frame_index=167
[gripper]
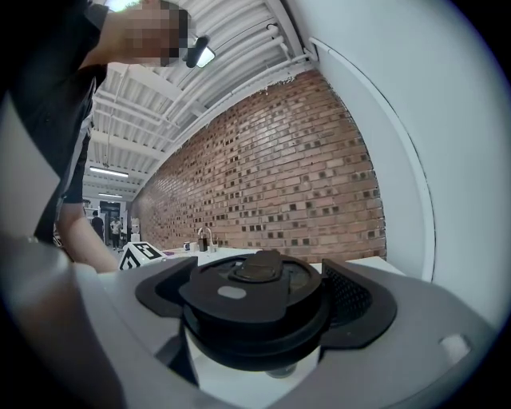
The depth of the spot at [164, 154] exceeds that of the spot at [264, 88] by 145.9cm.
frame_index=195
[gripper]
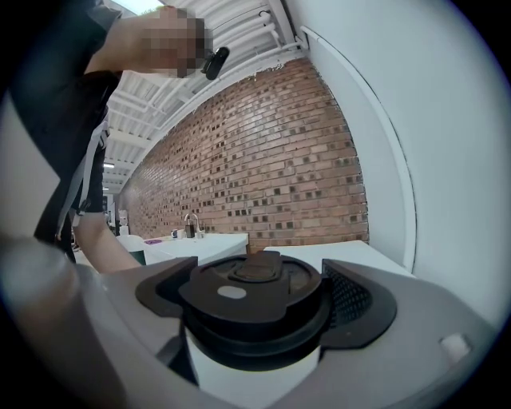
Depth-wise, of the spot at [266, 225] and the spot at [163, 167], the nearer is the spot at [266, 225].
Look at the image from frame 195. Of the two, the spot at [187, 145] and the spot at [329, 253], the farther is the spot at [187, 145].
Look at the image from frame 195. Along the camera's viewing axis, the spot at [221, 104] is 112.1cm out.
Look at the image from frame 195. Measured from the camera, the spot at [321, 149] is 72.3cm away.
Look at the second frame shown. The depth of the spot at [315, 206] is 73.7cm.
